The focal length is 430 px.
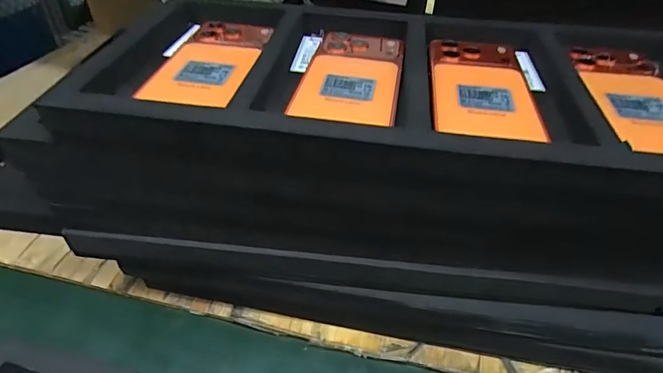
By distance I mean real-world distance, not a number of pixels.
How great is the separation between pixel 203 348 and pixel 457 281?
234mm

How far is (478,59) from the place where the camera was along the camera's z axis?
0.366 m

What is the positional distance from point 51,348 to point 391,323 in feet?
0.960

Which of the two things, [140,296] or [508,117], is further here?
[140,296]

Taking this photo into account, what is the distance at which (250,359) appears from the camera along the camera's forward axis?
37.9 centimetres

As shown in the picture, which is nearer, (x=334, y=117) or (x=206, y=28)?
(x=334, y=117)

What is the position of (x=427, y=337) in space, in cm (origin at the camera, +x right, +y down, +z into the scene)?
(8.6, 13.5, 38.1)

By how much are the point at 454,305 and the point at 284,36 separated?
0.870 feet

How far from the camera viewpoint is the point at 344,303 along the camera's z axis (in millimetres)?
390

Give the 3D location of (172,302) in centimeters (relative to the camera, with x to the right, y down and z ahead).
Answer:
(-15.3, 11.2, 40.9)

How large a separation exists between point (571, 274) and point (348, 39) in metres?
0.272

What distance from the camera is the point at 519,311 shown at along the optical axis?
346 millimetres

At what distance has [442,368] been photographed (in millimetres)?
377

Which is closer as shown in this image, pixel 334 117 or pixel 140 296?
pixel 334 117

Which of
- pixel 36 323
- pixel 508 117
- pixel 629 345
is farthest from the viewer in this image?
pixel 36 323

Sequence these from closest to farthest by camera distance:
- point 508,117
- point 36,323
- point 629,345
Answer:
1. point 508,117
2. point 629,345
3. point 36,323

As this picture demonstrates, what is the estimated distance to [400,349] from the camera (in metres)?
0.387

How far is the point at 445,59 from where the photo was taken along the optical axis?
362mm

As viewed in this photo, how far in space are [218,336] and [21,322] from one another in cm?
17.0

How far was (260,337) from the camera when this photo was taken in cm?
39.1

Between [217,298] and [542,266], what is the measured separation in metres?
0.290

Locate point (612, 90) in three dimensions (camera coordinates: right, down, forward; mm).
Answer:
(216, -74, 328)

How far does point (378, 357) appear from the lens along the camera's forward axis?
0.381 m
